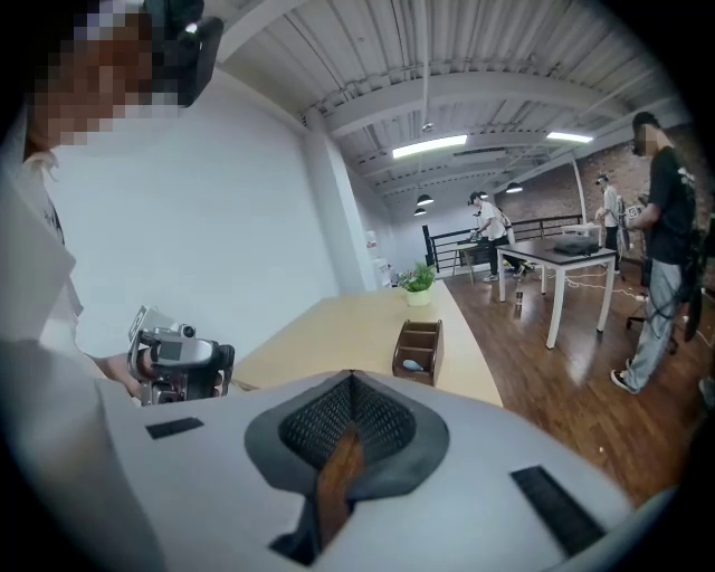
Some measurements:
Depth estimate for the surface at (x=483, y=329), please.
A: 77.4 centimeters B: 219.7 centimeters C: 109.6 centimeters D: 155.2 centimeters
D
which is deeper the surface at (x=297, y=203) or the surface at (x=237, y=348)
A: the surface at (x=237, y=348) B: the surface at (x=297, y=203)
B
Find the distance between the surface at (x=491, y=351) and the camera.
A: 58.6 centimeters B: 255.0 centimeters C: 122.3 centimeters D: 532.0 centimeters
C
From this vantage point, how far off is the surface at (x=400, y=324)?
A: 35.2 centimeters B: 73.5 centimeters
B
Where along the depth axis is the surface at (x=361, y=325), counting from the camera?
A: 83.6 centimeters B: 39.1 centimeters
A
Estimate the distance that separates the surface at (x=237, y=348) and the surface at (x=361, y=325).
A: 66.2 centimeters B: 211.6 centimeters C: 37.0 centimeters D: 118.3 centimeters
A
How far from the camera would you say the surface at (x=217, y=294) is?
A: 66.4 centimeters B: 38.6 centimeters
A
